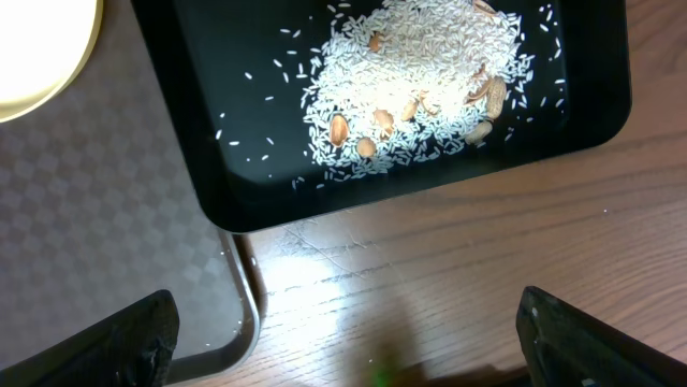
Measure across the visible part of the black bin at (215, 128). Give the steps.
Real size: about 28.0 cm
Edge pixels: (171, 116), (627, 116)
Size in pixels = 627 - 171 = 456 px
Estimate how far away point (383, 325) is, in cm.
28.1
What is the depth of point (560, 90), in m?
0.245
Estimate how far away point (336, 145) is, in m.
0.247
